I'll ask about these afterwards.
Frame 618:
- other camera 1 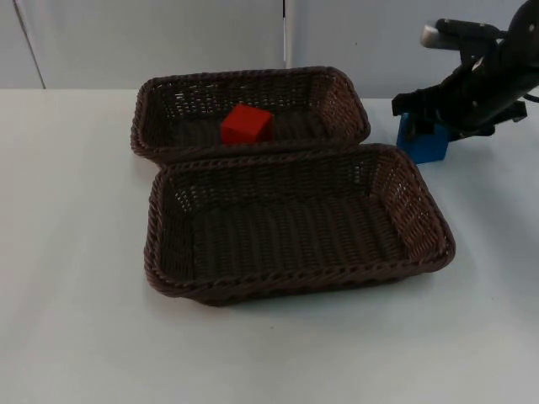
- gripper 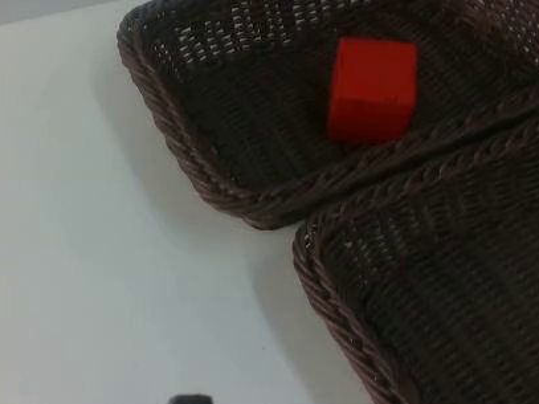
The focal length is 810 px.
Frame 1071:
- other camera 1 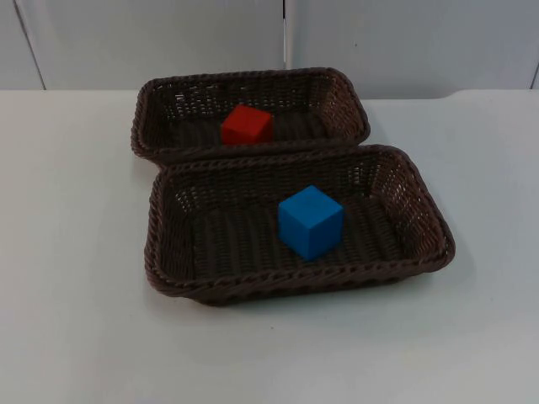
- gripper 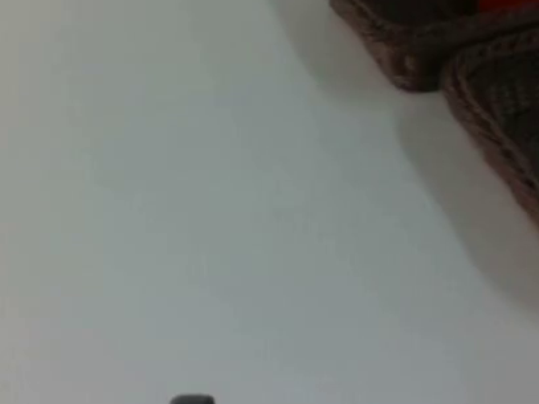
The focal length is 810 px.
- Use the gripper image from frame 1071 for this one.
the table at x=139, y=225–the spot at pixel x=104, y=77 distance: 15.9 centimeters.
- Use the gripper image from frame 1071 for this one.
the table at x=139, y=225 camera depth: 52.5 centimeters.
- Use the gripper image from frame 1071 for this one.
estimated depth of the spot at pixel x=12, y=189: 55.2 centimeters.
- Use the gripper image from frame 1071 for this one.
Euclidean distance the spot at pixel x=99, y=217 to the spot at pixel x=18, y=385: 12.6 centimeters.
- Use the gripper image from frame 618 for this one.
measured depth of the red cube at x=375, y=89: 51.6 centimeters.
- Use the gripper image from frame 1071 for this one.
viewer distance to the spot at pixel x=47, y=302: 48.7 centimeters.
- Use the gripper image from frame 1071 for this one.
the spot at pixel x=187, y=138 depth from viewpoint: 57.8 centimeters.
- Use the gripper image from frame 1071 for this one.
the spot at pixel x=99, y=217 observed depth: 53.1 centimeters.
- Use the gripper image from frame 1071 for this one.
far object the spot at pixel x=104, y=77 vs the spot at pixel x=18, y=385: The spot at pixel x=104, y=77.
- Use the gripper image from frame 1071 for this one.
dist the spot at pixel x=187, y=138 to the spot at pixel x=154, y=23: 14.4 centimeters.
